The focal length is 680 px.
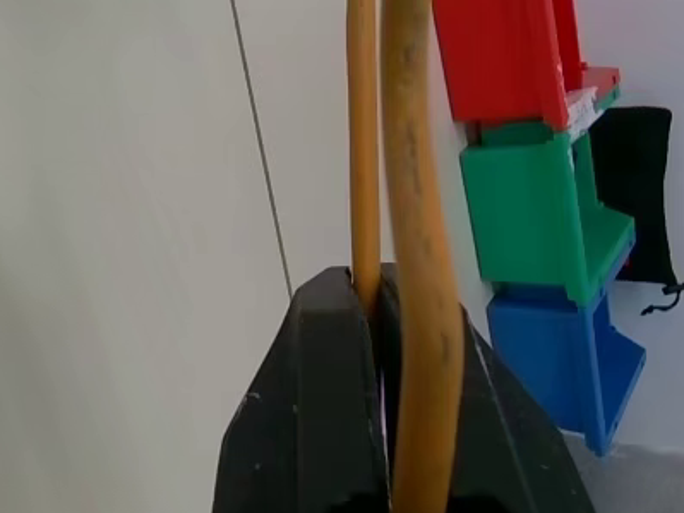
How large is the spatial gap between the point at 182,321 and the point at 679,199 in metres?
0.479

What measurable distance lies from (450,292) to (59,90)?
0.655ft

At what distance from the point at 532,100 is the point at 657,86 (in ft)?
0.671

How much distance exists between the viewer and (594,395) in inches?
19.34

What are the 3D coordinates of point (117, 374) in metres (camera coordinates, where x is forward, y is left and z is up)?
(0.245, 0.082, -0.043)

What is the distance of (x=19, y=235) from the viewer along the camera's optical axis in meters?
0.211

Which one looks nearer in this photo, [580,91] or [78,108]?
[78,108]

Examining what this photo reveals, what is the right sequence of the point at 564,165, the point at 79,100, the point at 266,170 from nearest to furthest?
the point at 79,100 → the point at 266,170 → the point at 564,165

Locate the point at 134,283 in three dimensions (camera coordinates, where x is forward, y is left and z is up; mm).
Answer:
(251, 78, -10)

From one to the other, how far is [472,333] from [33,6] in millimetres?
200

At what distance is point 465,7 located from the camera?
0.426 m

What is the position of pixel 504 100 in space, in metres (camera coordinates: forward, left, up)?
(0.441, -0.104, 0.100)

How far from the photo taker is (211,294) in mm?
285

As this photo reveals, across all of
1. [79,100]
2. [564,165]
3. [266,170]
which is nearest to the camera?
[79,100]

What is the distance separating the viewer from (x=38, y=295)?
0.713ft

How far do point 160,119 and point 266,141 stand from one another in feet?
0.207

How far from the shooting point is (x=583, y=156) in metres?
0.584

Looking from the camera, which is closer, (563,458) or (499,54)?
(563,458)

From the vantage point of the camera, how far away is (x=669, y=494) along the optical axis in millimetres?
637

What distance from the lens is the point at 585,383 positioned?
492 mm

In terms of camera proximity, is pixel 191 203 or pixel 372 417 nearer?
pixel 372 417

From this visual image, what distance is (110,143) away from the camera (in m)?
0.240

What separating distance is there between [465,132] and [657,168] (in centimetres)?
20.0
